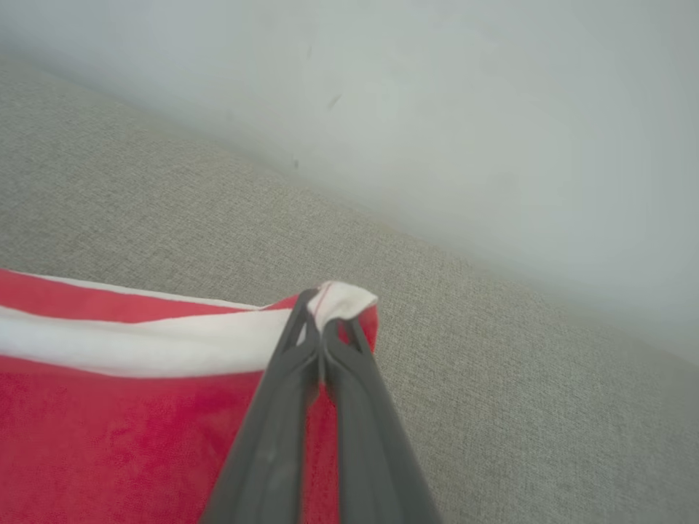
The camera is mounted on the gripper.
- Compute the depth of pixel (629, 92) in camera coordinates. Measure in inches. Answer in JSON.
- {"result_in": 11.3}
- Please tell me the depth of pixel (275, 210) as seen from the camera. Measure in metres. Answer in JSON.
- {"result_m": 0.247}
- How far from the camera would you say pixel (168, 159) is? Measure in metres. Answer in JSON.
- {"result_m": 0.249}
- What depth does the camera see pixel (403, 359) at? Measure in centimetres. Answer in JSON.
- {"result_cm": 19.7}
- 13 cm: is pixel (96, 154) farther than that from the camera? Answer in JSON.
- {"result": true}
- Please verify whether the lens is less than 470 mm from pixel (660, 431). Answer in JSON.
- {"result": true}
